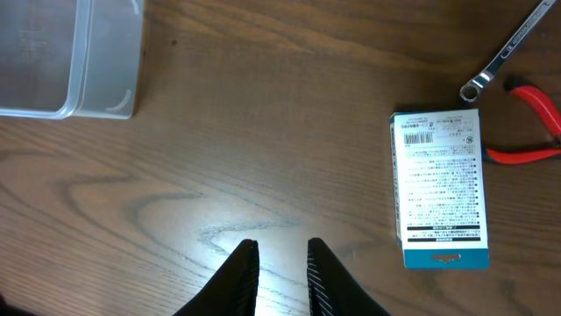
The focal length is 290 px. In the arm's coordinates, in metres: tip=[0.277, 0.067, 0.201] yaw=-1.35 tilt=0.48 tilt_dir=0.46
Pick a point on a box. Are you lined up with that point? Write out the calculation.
Box: pixel (441, 225)
Spot straight below the gripper: (303, 196)
Gap right in the picture ≈ 0.130 m
Gap up in the picture ≈ -0.023 m
Picture right, in the arm's axes = (cos(yaw), sin(yaw)) = (cos(-1.35), sin(-1.35)) = (0.219, -0.976)
Picture up, in the arm's axes = (-sin(yaw), cos(yaw)) = (0.976, 0.219)
Move = gap right × picture right + gap up × picture up = 0.130 × (0.219, -0.976) + (-0.023) × (0.976, 0.219) = (0.006, -0.132) m
Goal = tip + move = (0.277, 0.067) + (0.006, -0.132) = (0.283, -0.065) m
Length of the move = √(0.006² + (-0.132)²) = 0.132 m
Lined up (within 0.02 m)? 0.132 ≥ 0.02, so no
